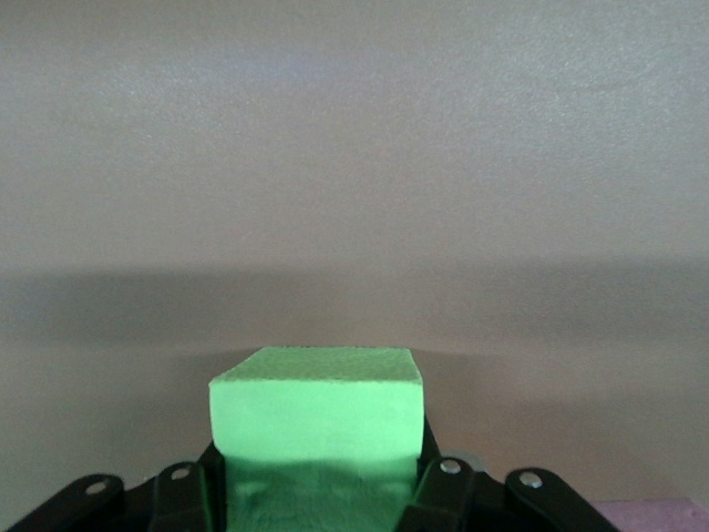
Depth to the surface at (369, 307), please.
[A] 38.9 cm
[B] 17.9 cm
B
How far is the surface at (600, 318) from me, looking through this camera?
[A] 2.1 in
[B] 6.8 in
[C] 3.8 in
B
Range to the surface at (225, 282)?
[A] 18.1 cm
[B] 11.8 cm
A
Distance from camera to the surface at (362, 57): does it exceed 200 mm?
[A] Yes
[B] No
B
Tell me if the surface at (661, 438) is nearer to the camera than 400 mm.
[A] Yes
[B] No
A
